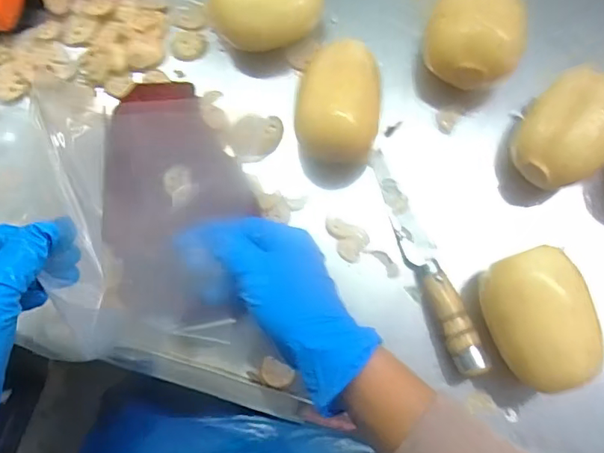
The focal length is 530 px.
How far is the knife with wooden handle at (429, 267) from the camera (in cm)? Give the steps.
Edges: (371, 152), (477, 375)
Real size ≈ 20.8 cm
Size in the image = sqrt((477 - 371)^2 + (375 - 152)^2) = 247 px
Distance = focal length * real size / size in the image = 530 * 20.8 / 247 = 44.6 cm
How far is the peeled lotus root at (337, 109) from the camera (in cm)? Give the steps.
Edges: (339, 39), (338, 164)
Real size ≈ 10.7 cm
Size in the image = sqrt((339 - 338)^2 + (164 - 39)^2) = 125 px
Distance = focal length * real size / size in the image = 530 * 10.7 / 125 = 45.4 cm
